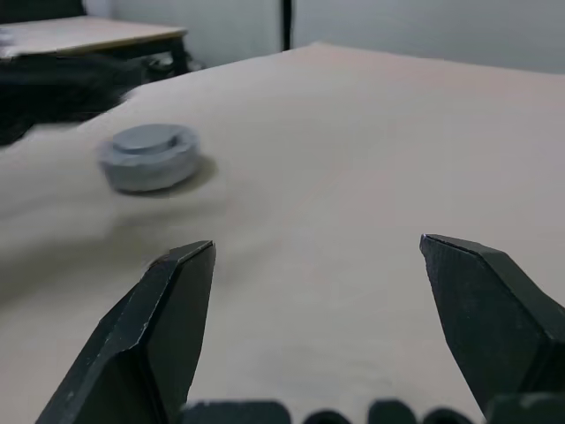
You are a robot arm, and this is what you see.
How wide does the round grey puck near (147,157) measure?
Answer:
8.6 cm.
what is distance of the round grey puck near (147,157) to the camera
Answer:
28.7 cm.
